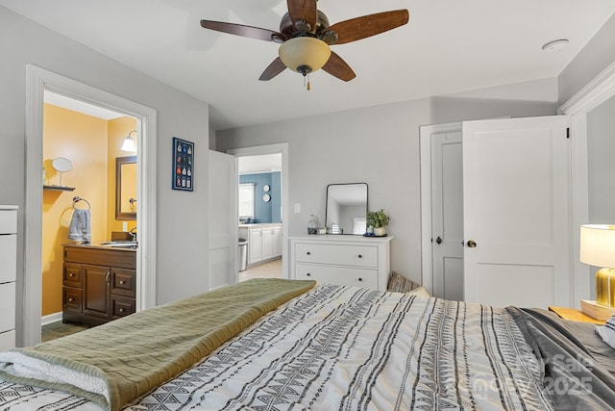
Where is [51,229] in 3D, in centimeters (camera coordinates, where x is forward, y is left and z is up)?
(341, 286, -27)

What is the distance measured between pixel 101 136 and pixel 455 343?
4506mm

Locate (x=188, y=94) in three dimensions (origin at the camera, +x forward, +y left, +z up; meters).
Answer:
(3.16, 1.23, 1.14)

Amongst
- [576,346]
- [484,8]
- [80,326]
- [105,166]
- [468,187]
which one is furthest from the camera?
[105,166]

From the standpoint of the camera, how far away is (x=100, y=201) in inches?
154

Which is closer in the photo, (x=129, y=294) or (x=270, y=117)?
(x=129, y=294)

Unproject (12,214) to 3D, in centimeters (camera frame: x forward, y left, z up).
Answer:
(159, 154, -4)

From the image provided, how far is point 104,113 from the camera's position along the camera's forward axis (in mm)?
3736

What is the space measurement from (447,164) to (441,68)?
39.9 inches

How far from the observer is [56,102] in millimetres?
3367

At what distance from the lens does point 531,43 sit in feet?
7.38

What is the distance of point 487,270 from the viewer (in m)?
2.74

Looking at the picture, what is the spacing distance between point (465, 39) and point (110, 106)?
274 cm

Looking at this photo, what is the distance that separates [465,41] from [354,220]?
2.12 m

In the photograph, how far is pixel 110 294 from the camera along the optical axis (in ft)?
9.80

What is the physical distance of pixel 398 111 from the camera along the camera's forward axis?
3.46 meters

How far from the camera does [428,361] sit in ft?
3.18

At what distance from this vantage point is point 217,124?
4.29 metres

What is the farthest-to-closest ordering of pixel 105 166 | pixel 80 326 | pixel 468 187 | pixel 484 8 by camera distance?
pixel 105 166 → pixel 80 326 → pixel 468 187 → pixel 484 8

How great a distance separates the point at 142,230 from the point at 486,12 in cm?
303

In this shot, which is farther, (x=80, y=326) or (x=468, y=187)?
(x=80, y=326)

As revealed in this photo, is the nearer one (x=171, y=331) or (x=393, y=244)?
(x=171, y=331)

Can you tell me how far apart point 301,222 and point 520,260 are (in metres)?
2.37
